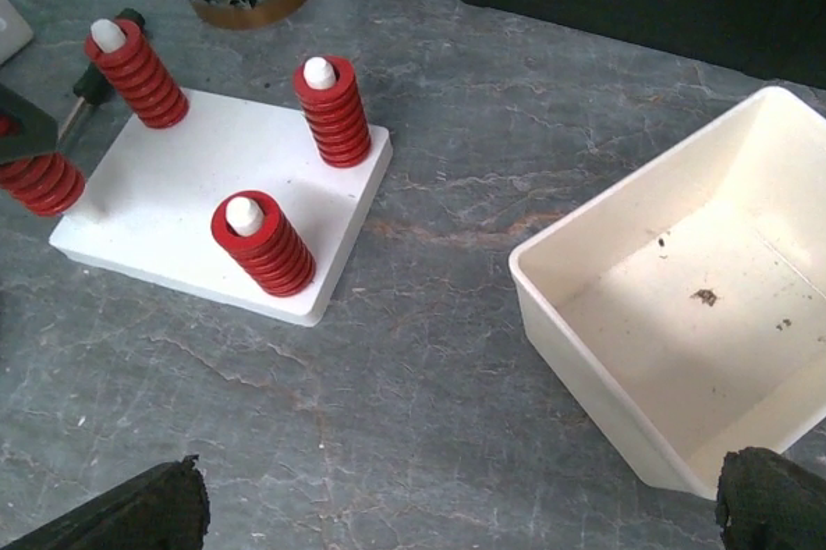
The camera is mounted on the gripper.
1. Still short of the large red coiled-steel spring at column 336, row 113 after the jaws advance 270 millimetres straight ahead? (yes/no)
No.
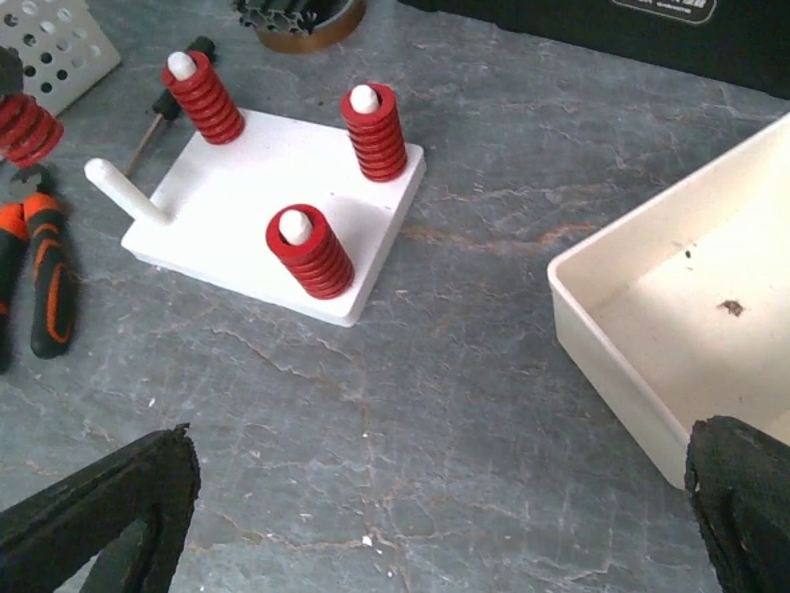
2. Still short of the large red coiled-steel spring at column 317, row 263 after the jaws advance 74 millimetres straight ahead? (yes/no)
Yes.
